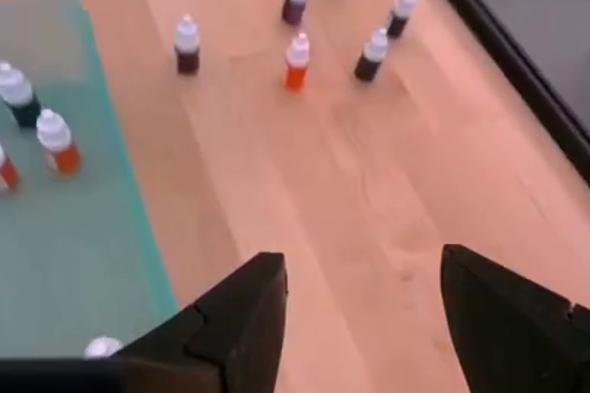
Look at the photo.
| the orange bottle at (298, 50) offset from gripper (L/R) | Left 3 centimetres |
| the small food coloring bottle at (56, 138) offset from gripper (L/R) | Left 16 centimetres |
| TCP advance needed to reach the small food coloring bottle at (56, 138) | 17 centimetres |
